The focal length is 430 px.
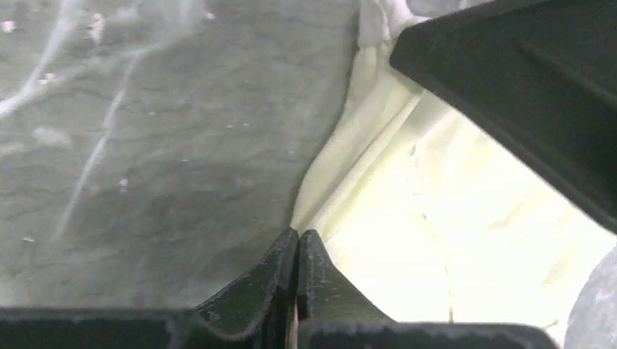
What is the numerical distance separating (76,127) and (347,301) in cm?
9.2

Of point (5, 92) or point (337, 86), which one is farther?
point (337, 86)

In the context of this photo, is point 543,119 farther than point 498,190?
No

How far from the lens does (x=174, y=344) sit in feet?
0.107

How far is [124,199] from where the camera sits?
0.443 ft

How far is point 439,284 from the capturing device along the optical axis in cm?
21.5

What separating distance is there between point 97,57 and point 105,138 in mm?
23

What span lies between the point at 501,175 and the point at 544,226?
63mm

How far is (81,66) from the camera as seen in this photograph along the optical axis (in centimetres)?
12.0

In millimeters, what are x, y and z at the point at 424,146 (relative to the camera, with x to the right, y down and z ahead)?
(51, -12, 188)

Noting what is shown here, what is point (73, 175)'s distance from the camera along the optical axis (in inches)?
4.96

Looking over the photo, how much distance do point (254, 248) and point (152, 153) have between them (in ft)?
0.171

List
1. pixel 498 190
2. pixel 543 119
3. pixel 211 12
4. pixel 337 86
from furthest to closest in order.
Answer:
pixel 498 190 → pixel 337 86 → pixel 211 12 → pixel 543 119

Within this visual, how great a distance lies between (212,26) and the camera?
135mm

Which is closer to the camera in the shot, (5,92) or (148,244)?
(5,92)

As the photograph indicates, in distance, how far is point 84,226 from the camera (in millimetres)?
131

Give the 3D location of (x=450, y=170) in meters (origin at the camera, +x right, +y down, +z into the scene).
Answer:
(0.066, -0.002, 0.200)

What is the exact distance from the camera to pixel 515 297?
10.21 inches

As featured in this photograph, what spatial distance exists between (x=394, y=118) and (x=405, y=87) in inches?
0.49

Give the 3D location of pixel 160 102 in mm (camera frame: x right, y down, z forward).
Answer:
(-45, -22, 133)

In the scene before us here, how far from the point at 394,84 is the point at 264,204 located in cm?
6.6

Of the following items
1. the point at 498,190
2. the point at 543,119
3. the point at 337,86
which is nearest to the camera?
the point at 543,119

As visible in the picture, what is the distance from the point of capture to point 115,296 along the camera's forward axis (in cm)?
14.1
